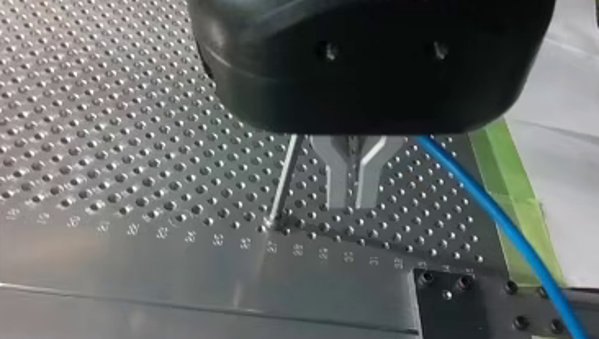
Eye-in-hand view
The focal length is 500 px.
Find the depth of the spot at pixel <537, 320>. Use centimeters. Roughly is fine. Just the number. 37
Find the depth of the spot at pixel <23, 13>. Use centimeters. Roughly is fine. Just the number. 49
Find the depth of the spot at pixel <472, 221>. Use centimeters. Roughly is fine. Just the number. 43
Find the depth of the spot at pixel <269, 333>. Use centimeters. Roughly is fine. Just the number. 33
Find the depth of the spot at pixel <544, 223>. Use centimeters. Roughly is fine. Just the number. 44
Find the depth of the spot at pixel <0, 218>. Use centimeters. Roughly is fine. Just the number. 34
